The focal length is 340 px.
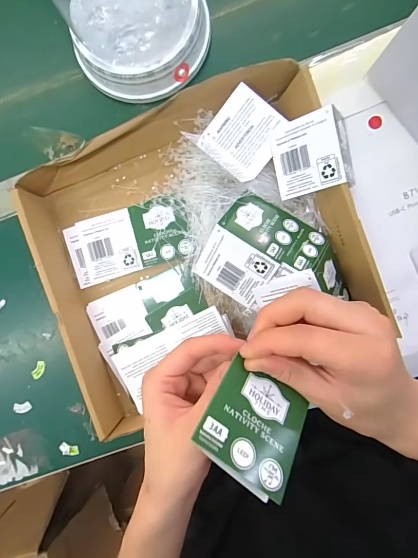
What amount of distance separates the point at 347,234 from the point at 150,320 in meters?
0.224

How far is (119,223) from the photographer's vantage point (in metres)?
0.382

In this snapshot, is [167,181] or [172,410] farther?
[167,181]

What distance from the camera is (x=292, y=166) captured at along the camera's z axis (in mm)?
333

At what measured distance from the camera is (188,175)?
36.3cm

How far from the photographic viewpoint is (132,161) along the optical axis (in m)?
0.382

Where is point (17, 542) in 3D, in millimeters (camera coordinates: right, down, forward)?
(-389, 537, 695)

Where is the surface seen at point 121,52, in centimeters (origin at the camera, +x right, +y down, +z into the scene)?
(-8.9, -23.0, 34.7)

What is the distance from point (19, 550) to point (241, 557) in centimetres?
62.3

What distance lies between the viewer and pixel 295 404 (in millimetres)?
230

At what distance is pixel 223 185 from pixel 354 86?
7.12 inches

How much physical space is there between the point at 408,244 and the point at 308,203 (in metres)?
0.119

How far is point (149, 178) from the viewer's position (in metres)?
0.377

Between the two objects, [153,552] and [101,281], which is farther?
[101,281]

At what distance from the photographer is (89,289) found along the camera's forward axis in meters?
0.391

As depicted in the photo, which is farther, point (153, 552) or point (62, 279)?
point (62, 279)

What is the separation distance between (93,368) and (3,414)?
144 millimetres

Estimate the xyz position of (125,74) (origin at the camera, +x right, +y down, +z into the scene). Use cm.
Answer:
(-8.7, -21.3, 35.7)

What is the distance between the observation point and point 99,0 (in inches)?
13.38

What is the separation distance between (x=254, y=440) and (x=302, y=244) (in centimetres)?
18.9

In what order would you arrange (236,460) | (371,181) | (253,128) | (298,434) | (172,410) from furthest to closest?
(371,181) > (253,128) > (172,410) > (298,434) > (236,460)

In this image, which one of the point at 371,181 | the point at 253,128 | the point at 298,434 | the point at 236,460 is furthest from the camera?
the point at 371,181

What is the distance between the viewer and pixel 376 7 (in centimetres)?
37.2
